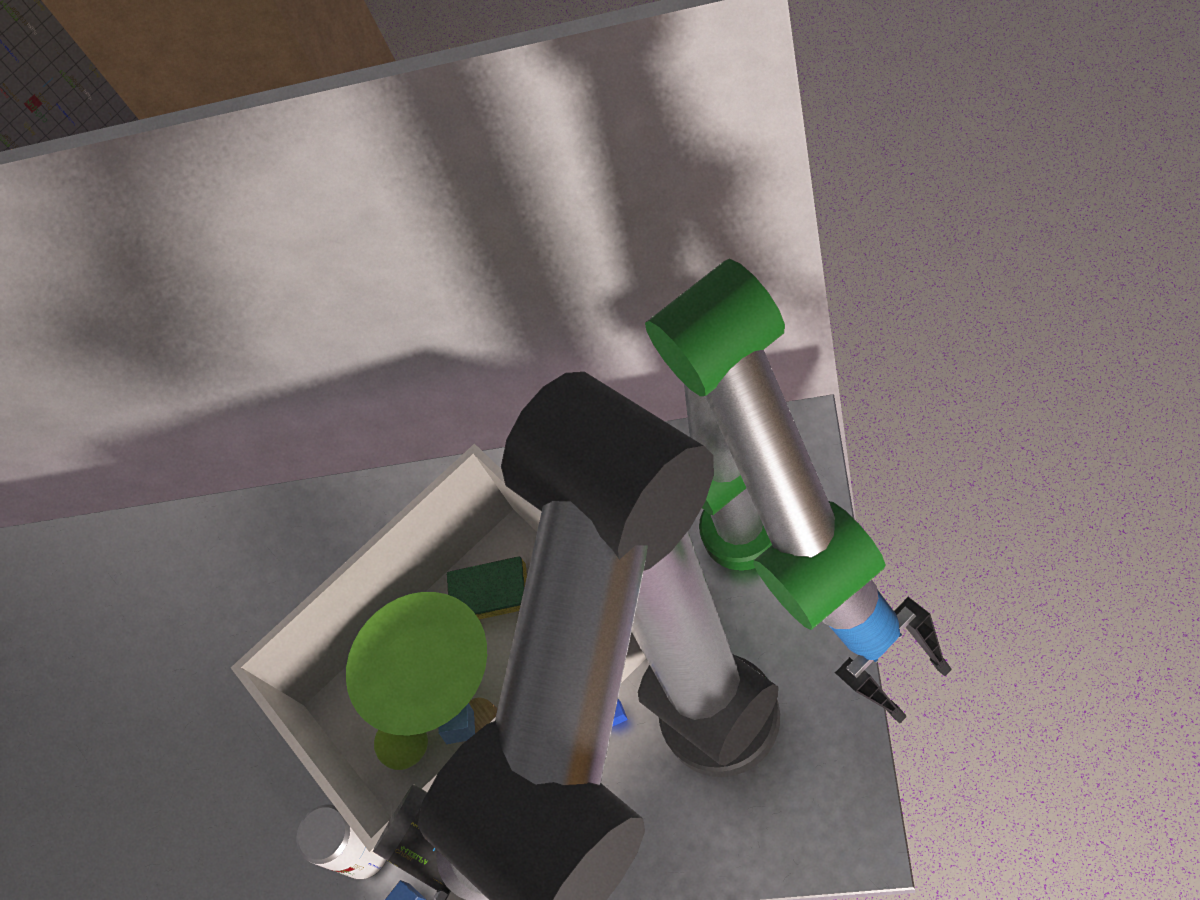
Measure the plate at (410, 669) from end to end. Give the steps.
Physical size ≈ 18.2 cm
Opposite edges: (362, 717), (470, 610)
Apparent size = √((470 − 362)² + (717 − 610)²) = 152 px
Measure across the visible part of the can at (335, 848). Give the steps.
Physical size ≈ 5.1 cm
Opposite edges: (319, 864), (353, 832)
Apparent size = √((353 − 319)² + (864 − 832)²) = 47 px
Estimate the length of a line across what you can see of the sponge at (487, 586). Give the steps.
Physical size ≈ 7.1 cm
Opposite edges: (483, 564), (494, 615)
Apparent size = √((494 − 483)² + (615 − 564)²) = 52 px
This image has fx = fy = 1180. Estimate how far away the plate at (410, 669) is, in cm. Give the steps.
Depth = focal length × physical size / apparent size = 1180 × 18.2 / 152 = 141.3 cm
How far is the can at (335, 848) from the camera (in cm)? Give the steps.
Depth = focal length × physical size / apparent size = 1180 × 5.1 / 47 = 128.0 cm
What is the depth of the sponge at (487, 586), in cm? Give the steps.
Depth = focal length × physical size / apparent size = 1180 × 7.1 / 52 = 161.1 cm
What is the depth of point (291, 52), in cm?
269.6
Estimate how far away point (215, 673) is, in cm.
162.2
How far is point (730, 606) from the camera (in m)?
1.487
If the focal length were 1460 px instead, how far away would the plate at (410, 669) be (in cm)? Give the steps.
Depth = focal length × physical size / apparent size = 1460 × 18.2 / 152 = 174.8 cm
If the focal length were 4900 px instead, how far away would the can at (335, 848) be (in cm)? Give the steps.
Depth = focal length × physical size / apparent size = 4900 × 5.1 / 47 = 531.7 cm
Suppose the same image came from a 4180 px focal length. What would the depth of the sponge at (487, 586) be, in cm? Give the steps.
Depth = focal length × physical size / apparent size = 4180 × 7.1 / 52 = 570.7 cm
